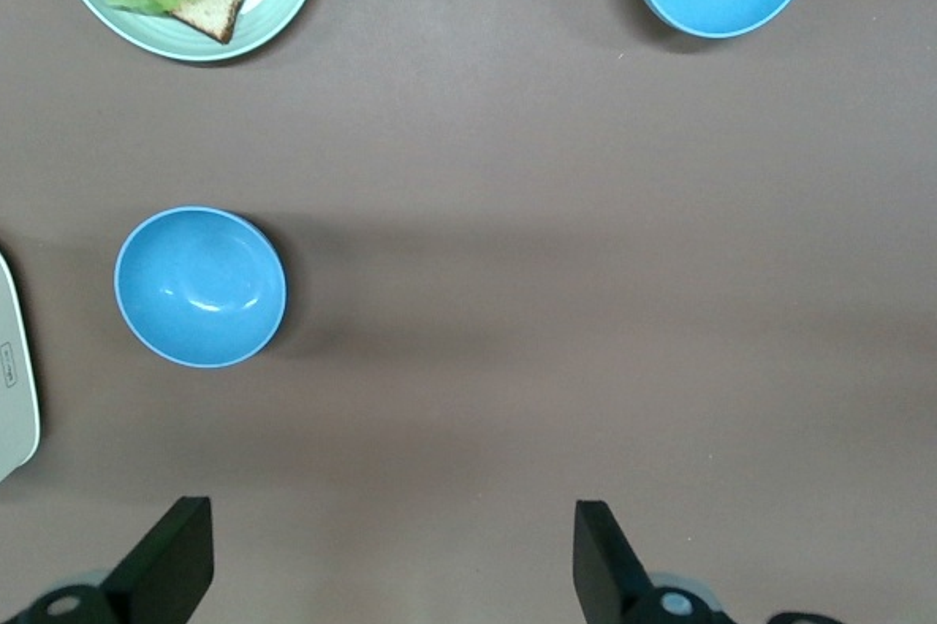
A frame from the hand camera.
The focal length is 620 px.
In image terms, is the blue bowl located at (200, 281) left of the end effector? Return a boolean.
=> True
How far past the fingertips, in the pointing direction, is the blue bowl located at (200, 281)?
=> 0.381 m
In the gripper's own coordinates, how far up or down is the blue bowl located at (200, 281) from its approach axis?
=> 0.029 m up
